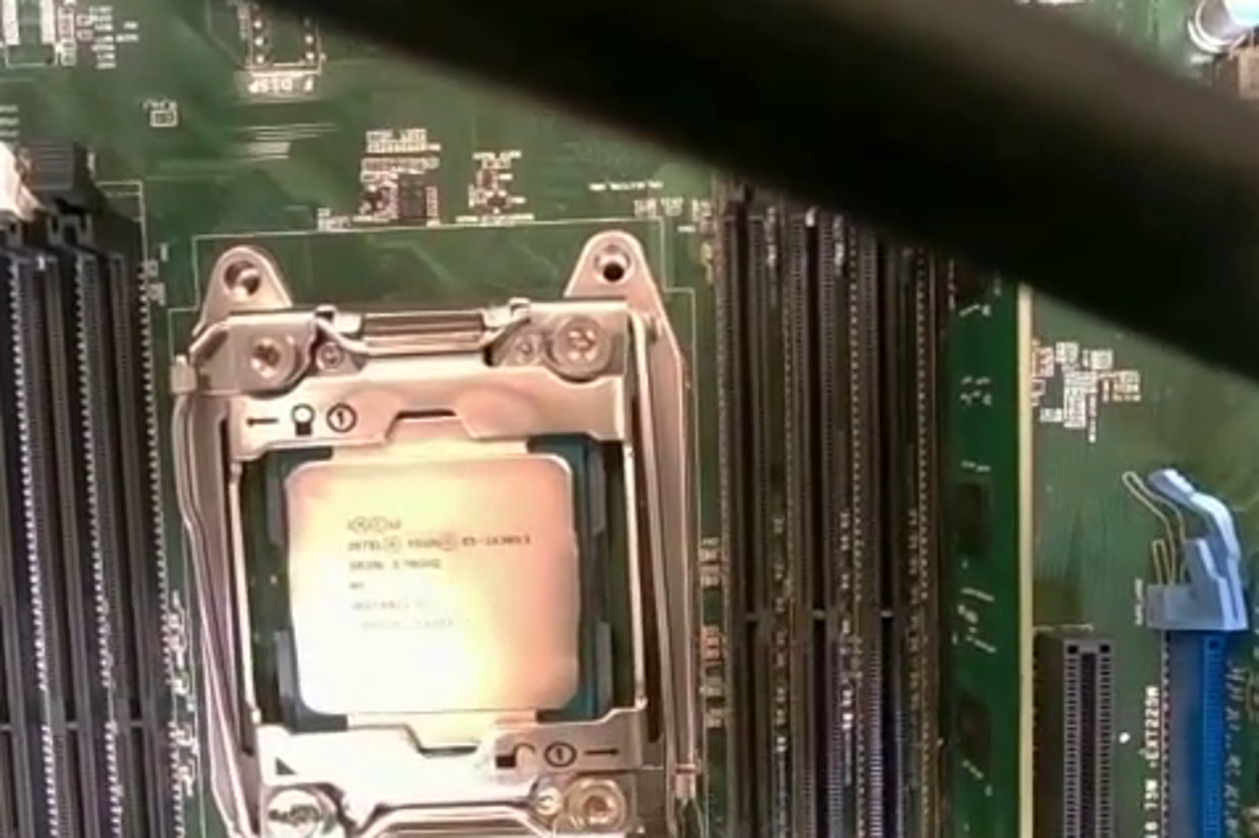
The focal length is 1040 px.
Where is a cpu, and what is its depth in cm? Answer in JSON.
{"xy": [438, 583], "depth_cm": 15.3}
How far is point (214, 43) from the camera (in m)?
0.154
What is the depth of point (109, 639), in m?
0.160
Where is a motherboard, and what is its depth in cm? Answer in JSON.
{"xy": [1012, 415], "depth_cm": 12.9}
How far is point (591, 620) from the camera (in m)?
0.154
